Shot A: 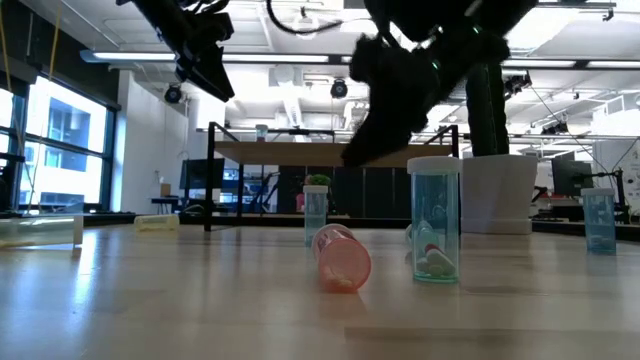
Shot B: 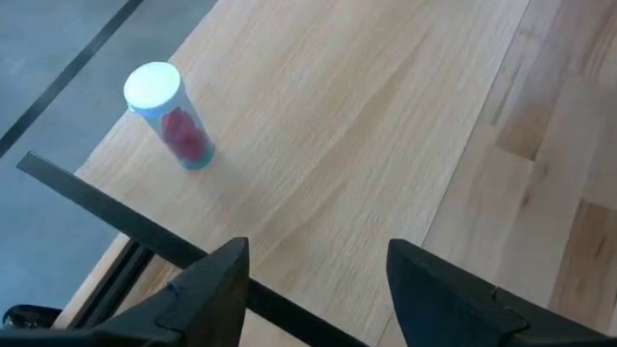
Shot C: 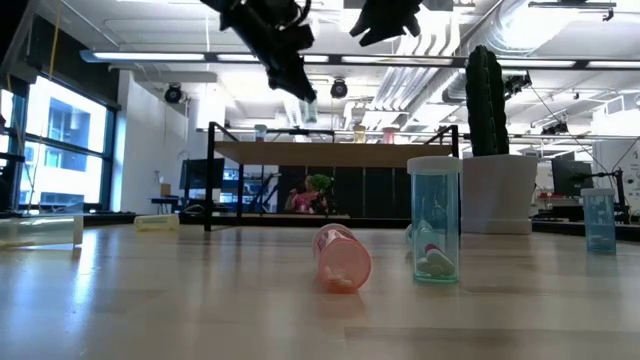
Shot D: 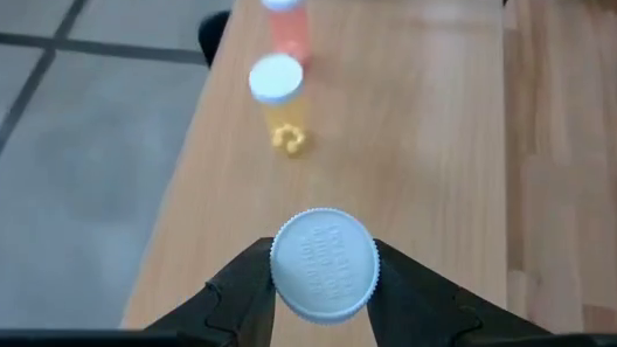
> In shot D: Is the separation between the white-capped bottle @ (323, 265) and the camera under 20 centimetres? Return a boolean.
true
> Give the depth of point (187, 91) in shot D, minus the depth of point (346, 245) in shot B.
128.9 centimetres
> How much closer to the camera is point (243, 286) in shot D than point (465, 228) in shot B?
26.8 centimetres
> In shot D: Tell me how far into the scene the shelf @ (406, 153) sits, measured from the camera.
23.0 centimetres
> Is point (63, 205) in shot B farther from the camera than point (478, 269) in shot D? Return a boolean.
true
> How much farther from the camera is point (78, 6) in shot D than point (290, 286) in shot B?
157.7 centimetres
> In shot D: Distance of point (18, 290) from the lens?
118.3 centimetres
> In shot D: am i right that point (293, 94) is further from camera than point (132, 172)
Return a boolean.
false
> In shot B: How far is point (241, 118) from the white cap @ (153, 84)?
7.0 centimetres
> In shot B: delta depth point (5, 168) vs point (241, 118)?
116.2 centimetres
